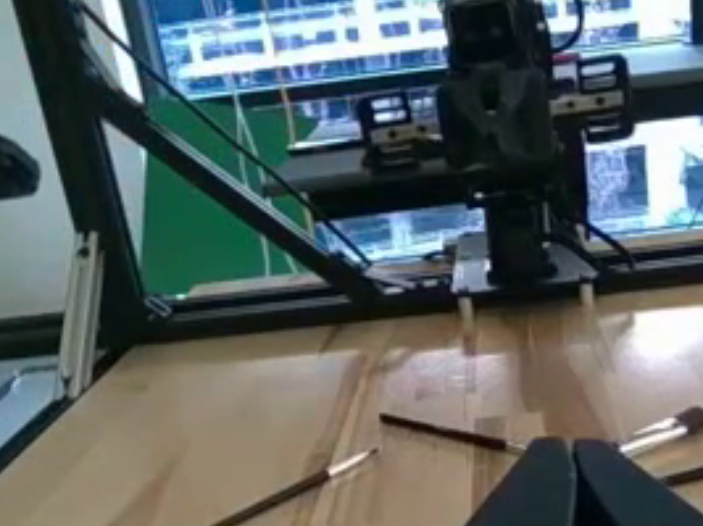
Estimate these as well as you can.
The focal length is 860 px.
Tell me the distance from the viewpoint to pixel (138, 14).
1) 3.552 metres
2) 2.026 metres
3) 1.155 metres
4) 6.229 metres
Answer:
1
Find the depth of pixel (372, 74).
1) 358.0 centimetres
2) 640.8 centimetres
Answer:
1
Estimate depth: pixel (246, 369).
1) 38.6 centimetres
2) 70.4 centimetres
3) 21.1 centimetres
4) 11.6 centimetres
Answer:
2
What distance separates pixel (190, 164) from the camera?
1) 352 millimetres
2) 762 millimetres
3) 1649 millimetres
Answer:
2
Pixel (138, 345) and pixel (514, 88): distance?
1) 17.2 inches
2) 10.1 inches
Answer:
1
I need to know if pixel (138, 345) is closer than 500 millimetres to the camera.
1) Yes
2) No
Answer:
2
